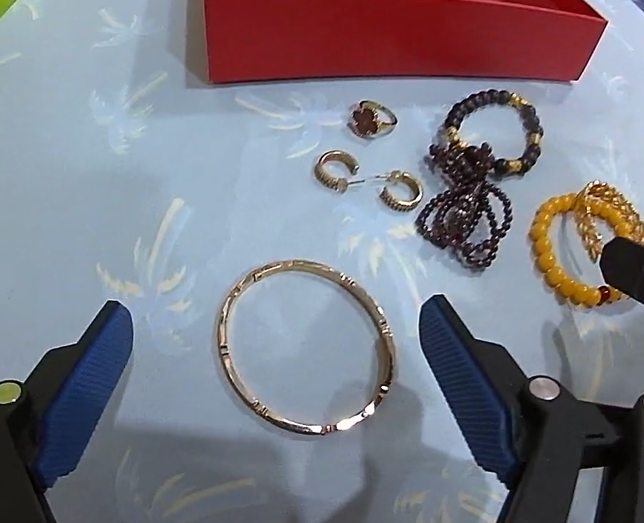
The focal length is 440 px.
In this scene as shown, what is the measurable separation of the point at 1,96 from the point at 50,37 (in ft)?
0.181

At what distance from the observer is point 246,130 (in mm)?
181

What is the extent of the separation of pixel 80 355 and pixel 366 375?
88 mm

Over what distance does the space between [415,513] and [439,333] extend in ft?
0.202

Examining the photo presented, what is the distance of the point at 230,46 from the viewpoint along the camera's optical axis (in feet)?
0.562

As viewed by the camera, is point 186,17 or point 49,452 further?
point 186,17

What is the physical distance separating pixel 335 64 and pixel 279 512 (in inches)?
7.43

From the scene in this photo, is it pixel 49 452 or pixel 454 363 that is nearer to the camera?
pixel 49 452

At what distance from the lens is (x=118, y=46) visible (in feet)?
0.651

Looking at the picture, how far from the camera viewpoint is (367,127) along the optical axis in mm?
186

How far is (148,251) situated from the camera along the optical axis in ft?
0.484

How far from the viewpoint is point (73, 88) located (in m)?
0.179

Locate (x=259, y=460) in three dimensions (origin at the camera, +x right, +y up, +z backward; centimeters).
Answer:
(-1.7, -6.1, -12.2)

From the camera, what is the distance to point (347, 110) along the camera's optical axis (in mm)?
196

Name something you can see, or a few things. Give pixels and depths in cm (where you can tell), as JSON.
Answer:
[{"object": "thin gold bangle", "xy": [305, 355]}, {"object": "red box", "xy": [385, 34], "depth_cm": 18.3}, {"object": "gold cuff", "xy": [614, 211], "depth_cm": 18.6}, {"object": "ring", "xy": [370, 117]}, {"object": "round table", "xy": [61, 220], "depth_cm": 14.6}, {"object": "yellow bead bracelet", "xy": [564, 249]}]

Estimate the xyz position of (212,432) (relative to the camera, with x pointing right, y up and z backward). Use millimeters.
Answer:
(-32, -53, -123)

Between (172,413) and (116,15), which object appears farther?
(116,15)

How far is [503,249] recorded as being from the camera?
0.171 metres
